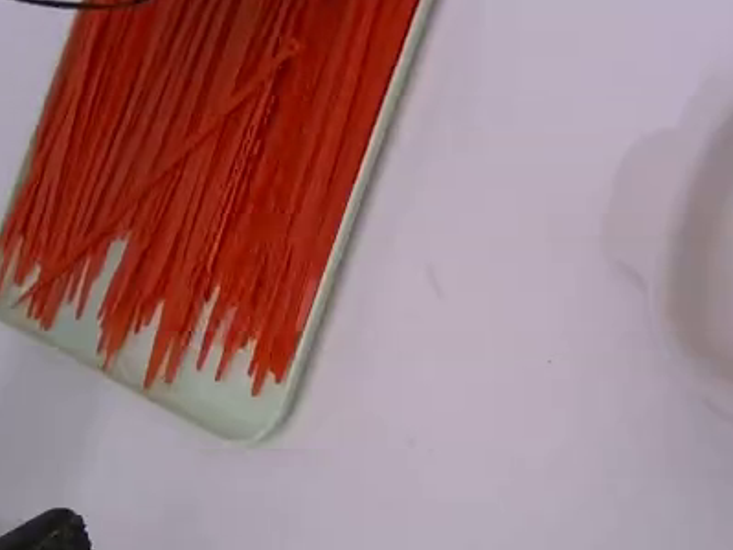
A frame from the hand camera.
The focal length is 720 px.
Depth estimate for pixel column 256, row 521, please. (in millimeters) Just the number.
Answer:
394
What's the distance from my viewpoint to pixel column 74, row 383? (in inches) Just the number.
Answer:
18.6
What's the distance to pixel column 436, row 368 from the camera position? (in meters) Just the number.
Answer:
0.359
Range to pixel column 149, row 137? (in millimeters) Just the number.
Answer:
468
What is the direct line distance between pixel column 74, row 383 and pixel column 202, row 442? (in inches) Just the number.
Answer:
4.3
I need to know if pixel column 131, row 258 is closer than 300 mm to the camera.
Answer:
no
